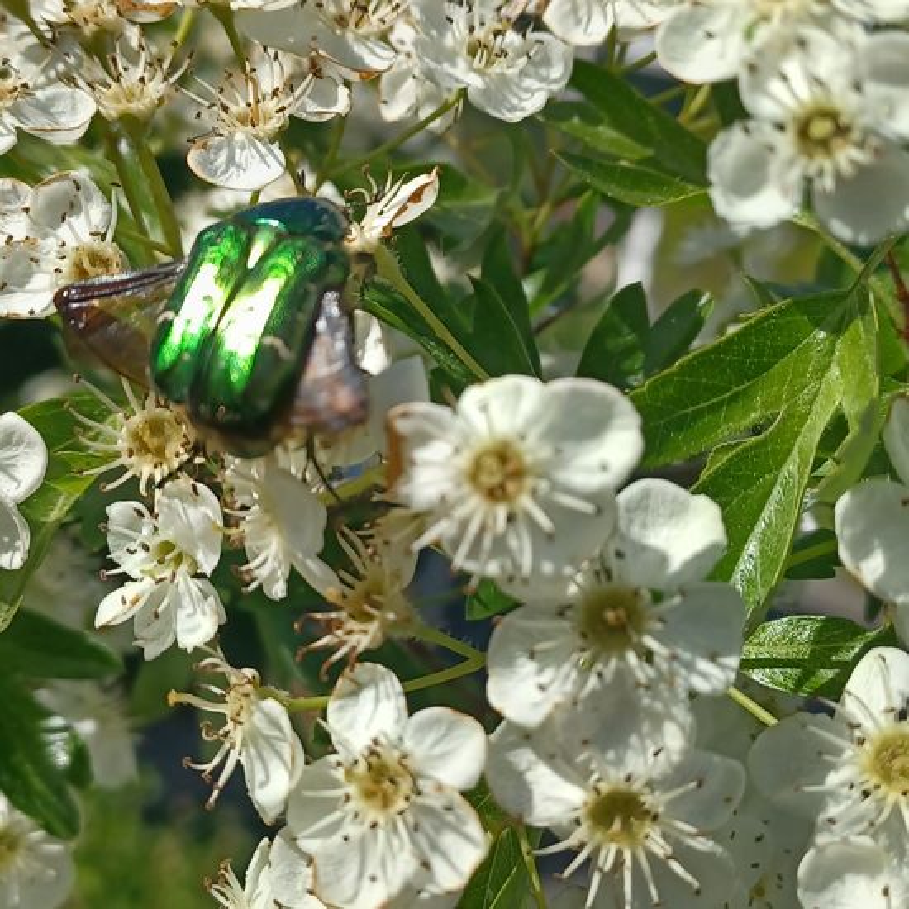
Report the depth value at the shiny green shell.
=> ~0.136 metres
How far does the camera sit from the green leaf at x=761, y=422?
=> ~0.145 metres
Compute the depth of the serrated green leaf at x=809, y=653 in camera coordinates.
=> ~0.144 metres
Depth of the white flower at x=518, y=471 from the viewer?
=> ~0.131 metres
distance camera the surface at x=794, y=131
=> ~0.132 metres
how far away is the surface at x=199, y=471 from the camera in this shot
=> ~0.148 metres
